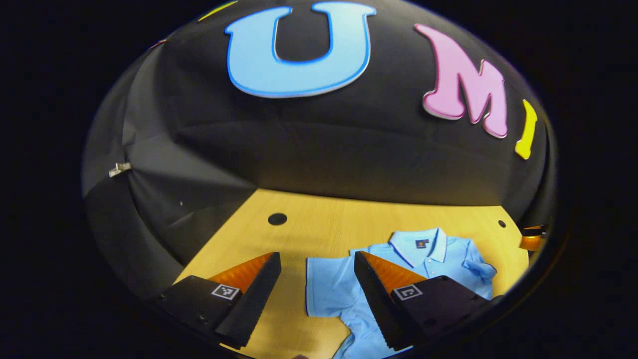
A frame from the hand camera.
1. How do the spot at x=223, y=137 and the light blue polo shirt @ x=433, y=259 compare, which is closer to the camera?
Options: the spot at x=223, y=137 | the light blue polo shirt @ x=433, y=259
the light blue polo shirt @ x=433, y=259
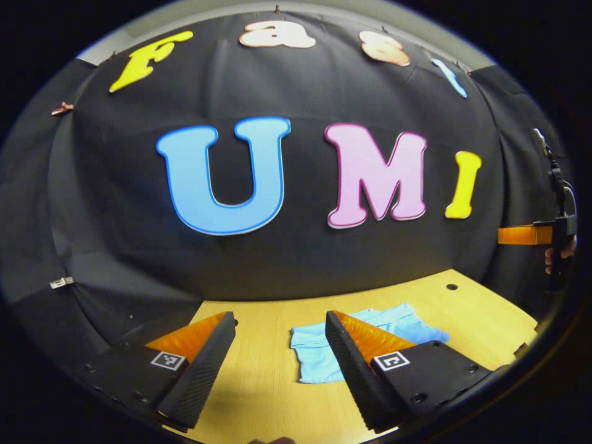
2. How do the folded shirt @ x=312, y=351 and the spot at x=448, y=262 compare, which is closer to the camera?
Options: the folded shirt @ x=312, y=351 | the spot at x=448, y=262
the folded shirt @ x=312, y=351
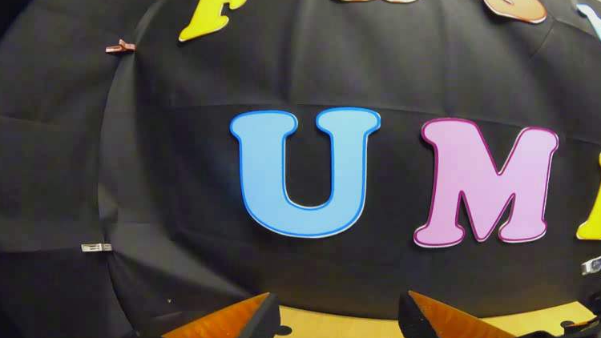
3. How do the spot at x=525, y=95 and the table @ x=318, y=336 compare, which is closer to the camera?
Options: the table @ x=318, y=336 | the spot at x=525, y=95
the spot at x=525, y=95
